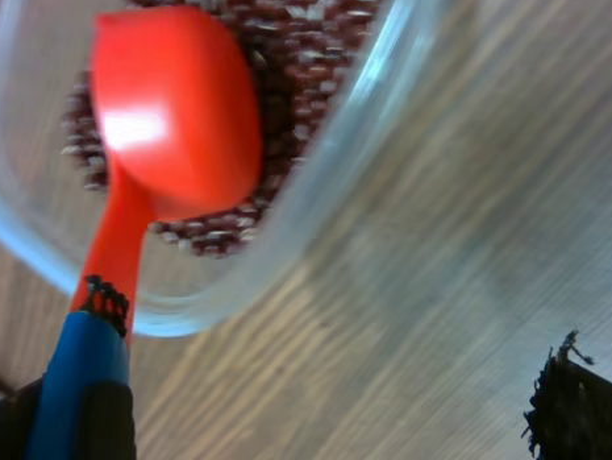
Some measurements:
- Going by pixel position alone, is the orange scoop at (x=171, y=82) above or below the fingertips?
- The orange scoop at (x=171, y=82) appears above the fingertips in the image.
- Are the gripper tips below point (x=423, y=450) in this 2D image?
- No.
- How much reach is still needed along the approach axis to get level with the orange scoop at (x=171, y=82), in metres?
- Still 0.053 m.
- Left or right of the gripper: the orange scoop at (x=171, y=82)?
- It's left for the orange scoop at (x=171, y=82).
